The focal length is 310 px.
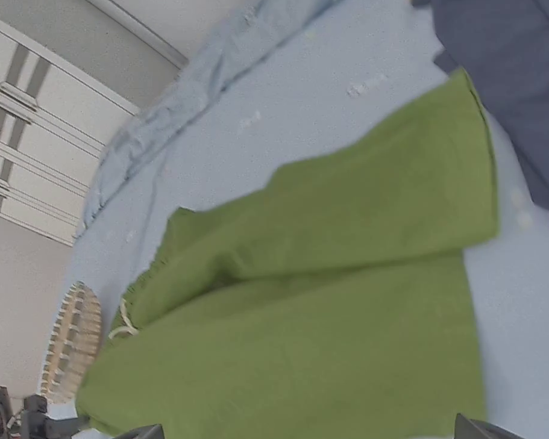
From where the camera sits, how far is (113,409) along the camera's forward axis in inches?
12.07

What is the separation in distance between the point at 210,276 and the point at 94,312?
0.405 meters

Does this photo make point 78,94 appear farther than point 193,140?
Yes

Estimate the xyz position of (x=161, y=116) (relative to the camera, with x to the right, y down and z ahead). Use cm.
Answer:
(-31.7, -29.3, 85.3)

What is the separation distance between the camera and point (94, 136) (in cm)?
150.7

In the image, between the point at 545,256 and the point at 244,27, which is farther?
the point at 244,27

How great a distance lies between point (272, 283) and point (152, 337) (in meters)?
0.159

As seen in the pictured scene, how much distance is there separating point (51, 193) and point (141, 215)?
1574 millimetres

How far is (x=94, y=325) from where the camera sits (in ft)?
1.779

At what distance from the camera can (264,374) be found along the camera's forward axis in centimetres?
24.9

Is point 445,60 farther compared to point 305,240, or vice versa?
point 445,60

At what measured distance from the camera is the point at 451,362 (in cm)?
16.0

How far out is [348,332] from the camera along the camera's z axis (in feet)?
0.721

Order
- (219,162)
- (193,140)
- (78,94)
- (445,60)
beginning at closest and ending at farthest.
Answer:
(445,60) < (219,162) < (193,140) < (78,94)

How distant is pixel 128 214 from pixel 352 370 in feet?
2.529

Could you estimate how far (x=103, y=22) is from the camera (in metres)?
1.411

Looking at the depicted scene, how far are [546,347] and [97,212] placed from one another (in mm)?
1341

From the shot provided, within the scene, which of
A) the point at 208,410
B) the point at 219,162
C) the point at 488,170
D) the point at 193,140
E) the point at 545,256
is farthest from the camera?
the point at 193,140

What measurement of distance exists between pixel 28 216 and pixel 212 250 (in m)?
2.401

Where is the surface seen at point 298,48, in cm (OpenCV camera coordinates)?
(4.0, -32.7, 56.9)

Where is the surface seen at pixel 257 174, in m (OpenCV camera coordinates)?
(-0.024, -0.061, 0.433)

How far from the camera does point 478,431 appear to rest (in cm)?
6.3

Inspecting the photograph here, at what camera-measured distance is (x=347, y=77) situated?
401 millimetres
